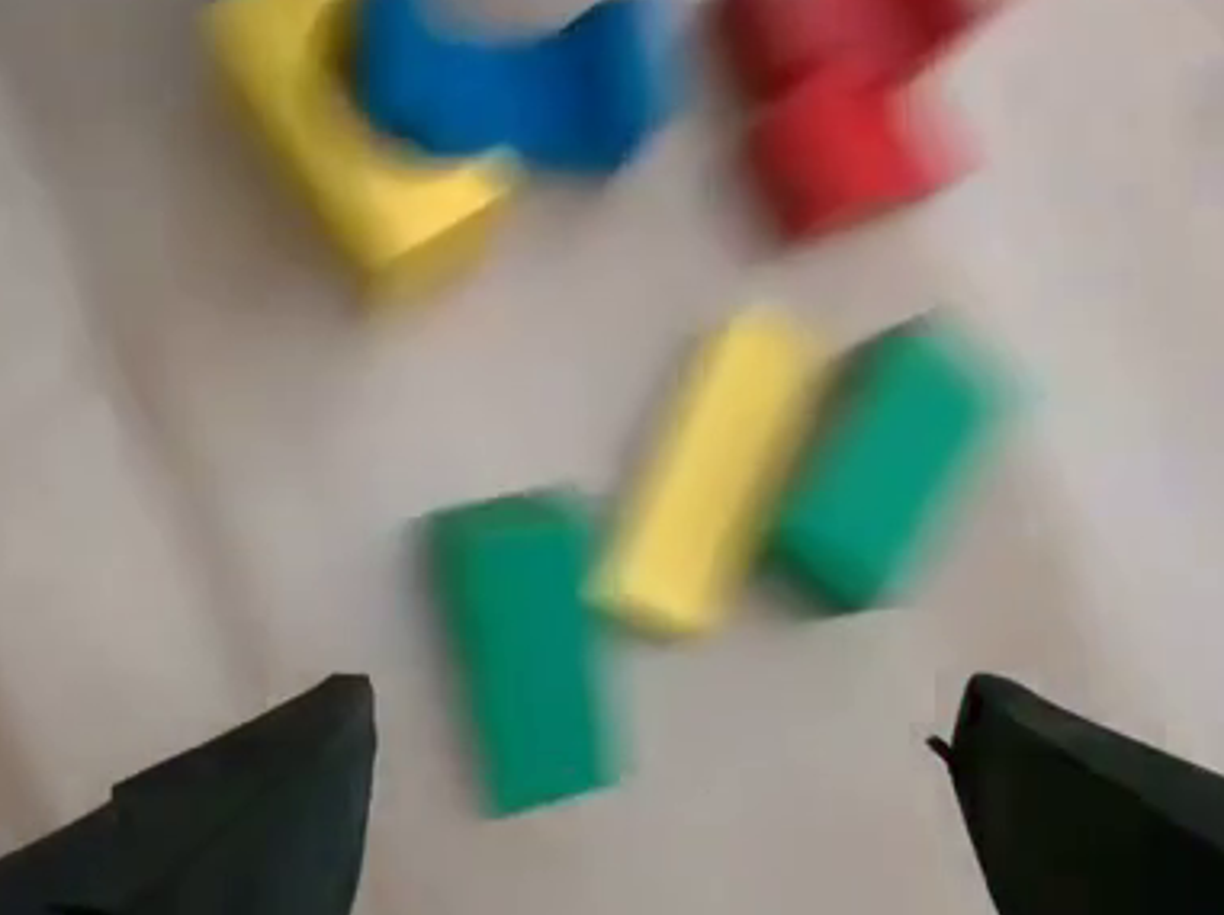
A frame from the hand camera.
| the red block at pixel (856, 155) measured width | 1.4 in |
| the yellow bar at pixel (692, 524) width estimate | 1.1 in |
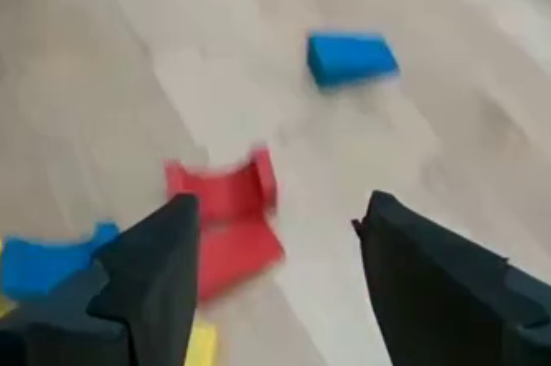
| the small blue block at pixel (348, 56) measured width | 1.4 in |
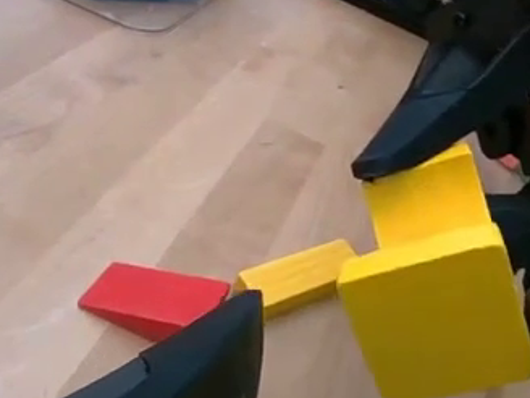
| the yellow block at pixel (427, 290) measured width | 1.2 in |
